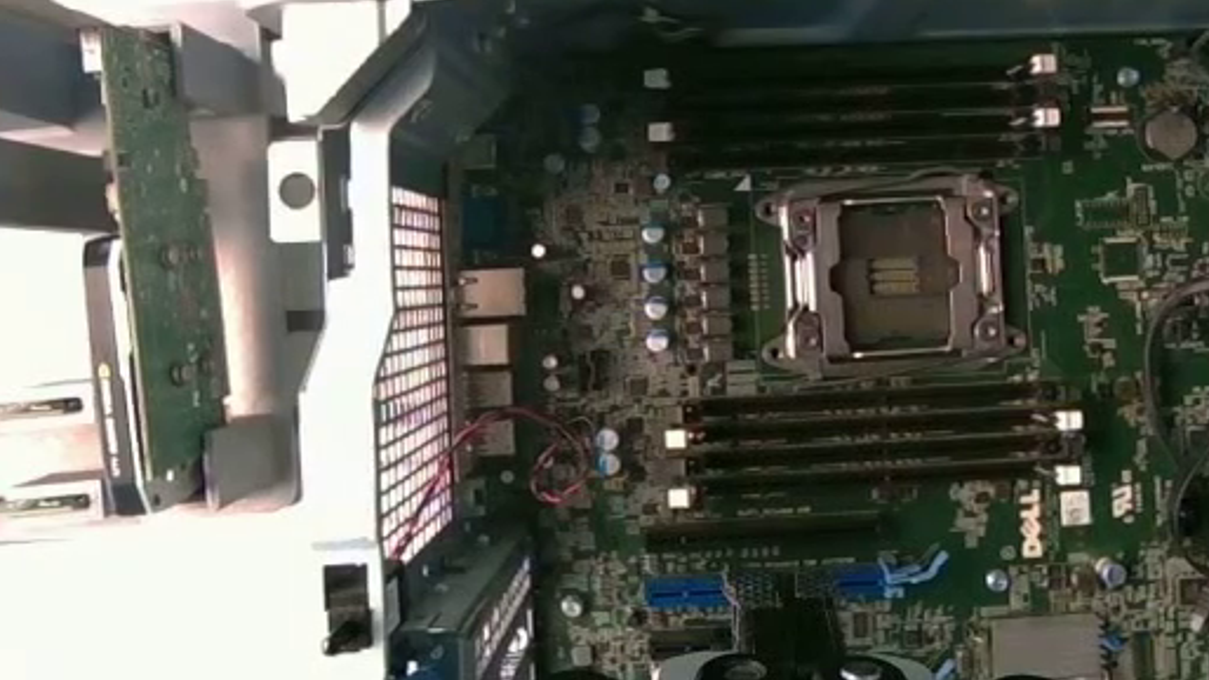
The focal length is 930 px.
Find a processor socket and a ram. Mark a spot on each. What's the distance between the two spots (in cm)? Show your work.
Processor socket: at (894, 276), depth: about 36.2 cm
Ram: at (158, 260), depth: about 31.1 cm
Offset in the image plane: about 25.7 cm
Depth offset = 36.2 - 31.1 = 5.1 cm
Total distance = sqrt(offset in the image plane^2 + depth offset^2) = sqrt(25.7^2 + 5.1^2) = 26.2 cm
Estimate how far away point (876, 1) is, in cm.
31.7
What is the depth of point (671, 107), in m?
0.358
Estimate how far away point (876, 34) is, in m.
0.357
